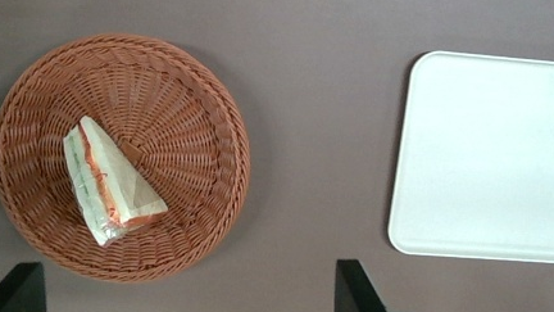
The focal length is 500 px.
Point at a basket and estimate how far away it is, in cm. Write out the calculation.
Pixel: (189, 96)
Edge pixels: (120, 35), (120, 281)
Size in pixels = 281 - 35 = 246 px
Actual size: about 28.9 cm
Distance from the camera = focal length * actual size / size in pixels = 500 * 28.9 / 246 = 58.7 cm
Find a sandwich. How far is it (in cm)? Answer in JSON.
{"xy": [108, 184], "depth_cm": 52.4}
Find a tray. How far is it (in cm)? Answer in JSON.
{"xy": [534, 159], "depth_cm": 64.0}
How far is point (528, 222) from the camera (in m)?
0.655
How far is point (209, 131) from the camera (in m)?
0.602
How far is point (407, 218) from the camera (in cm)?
64.6
